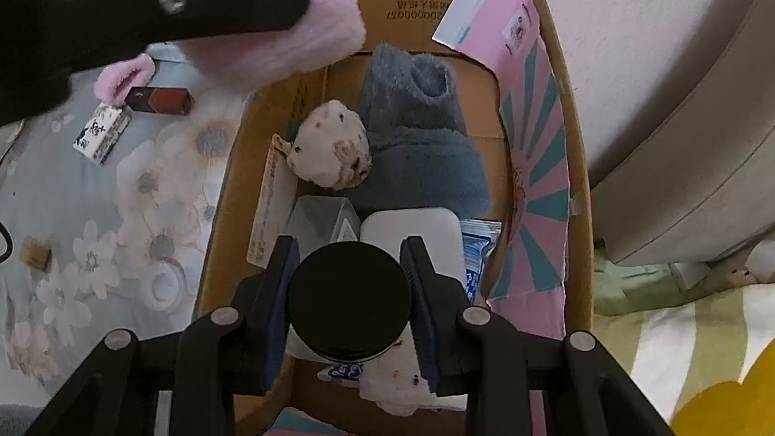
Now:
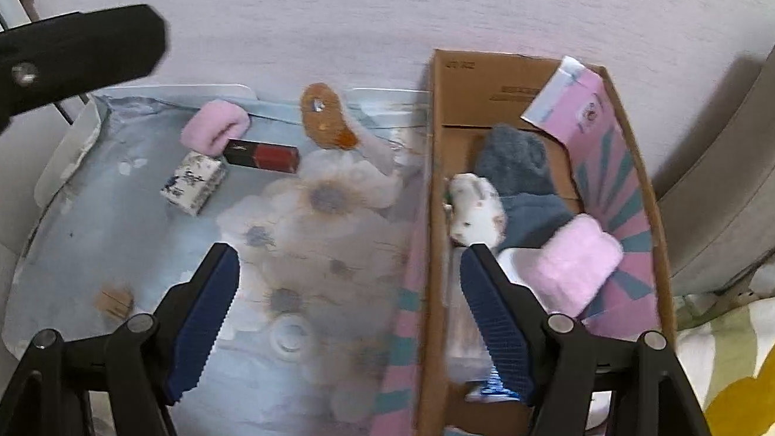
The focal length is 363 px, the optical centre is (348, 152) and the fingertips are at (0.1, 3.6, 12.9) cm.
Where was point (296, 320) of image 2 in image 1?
[169, 269]
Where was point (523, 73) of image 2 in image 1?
out of view
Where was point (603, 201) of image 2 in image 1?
[527, 142]
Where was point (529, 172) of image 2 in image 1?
[414, 101]
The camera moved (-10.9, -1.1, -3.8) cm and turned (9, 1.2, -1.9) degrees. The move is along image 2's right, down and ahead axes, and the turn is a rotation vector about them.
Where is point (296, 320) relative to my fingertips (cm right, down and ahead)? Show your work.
Match in image 1: (169, 269)
Lens distortion: too large to triangulate
Depth ~ 27.0 cm
Right of the camera ~ -4.3 cm
Down from the camera ~ 13.7 cm
From the fingertips = (right, down, depth) - fingertips = (-4.3, 13.7, 27.0) - (0.1, 3.6, 12.9) = (-4.4, 10.1, 14.1) cm
Would the fingertips close on that exact spot? no
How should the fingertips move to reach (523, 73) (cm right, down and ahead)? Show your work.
Match in image 1: out of view, so can't triangulate
Depth ~ 30.0 cm
Right of the camera ~ 16.1 cm
Down from the camera ~ -7.2 cm
From the fingertips = (right, down, depth) - fingertips = (16.1, -7.2, 30.0) - (0.1, 3.6, 12.9) = (16.0, -10.8, 17.1) cm
Would the fingertips close on that exact spot? no
